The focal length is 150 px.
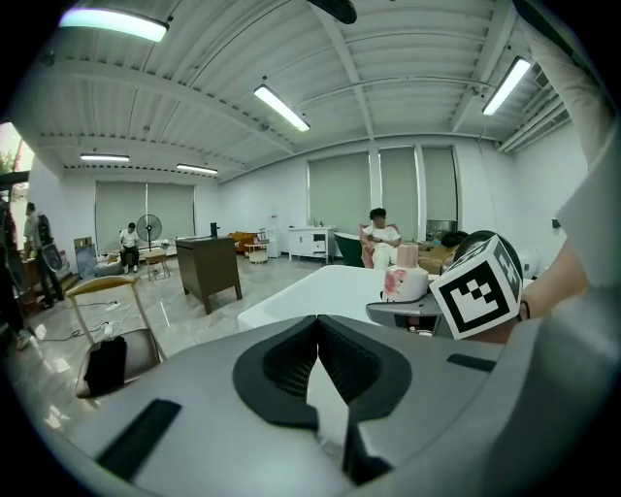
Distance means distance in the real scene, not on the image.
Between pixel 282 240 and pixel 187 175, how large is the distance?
407.5 centimetres

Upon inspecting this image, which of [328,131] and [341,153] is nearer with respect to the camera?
[328,131]

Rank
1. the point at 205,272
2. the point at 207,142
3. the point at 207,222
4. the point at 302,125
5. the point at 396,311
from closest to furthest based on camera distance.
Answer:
the point at 396,311
the point at 205,272
the point at 302,125
the point at 207,142
the point at 207,222

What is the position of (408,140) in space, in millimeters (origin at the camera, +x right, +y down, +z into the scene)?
(2046, -2254, 2376)

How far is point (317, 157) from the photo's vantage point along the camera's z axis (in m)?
3.340

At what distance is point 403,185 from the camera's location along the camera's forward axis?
2.716 metres

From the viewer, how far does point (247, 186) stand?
4376mm

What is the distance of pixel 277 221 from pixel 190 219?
3.402 metres

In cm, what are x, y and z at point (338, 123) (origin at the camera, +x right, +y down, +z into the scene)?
(50.6, -244.1, 239.7)

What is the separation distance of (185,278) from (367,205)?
3.487 metres

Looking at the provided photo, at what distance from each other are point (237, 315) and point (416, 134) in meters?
4.408

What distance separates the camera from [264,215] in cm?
422.3

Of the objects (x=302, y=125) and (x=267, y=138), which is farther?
(x=267, y=138)

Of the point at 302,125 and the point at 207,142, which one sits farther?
the point at 207,142

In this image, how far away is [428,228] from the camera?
2606mm

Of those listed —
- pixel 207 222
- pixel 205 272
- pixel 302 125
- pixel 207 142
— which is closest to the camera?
pixel 205 272

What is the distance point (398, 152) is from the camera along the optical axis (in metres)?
2.625

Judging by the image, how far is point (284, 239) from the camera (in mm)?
4008

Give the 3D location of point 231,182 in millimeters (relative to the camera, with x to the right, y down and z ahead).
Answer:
(-2964, -2340, 4695)

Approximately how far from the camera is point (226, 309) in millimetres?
1426

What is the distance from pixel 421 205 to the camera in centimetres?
255.3

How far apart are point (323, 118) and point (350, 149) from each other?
100.3 cm

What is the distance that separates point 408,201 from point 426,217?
19.84 inches
